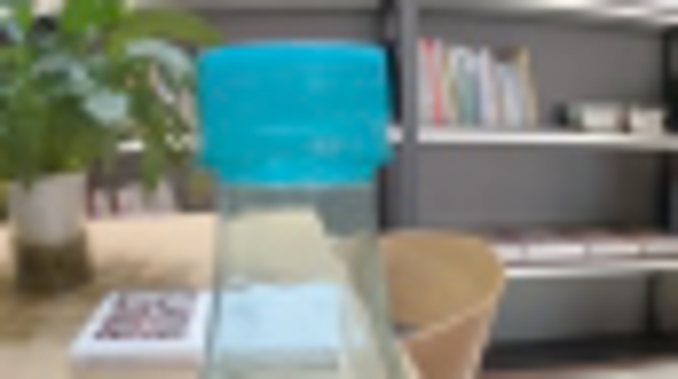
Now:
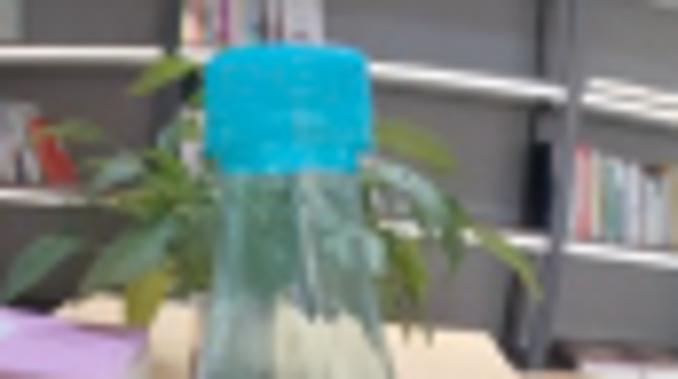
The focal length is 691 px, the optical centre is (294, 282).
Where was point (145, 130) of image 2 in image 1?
hidden
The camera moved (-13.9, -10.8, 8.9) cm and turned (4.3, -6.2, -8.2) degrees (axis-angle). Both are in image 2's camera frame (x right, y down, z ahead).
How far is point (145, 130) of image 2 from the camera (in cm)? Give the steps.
Match in image 1: hidden, so can't triangulate
Depth by eye ≈ 212.5 cm
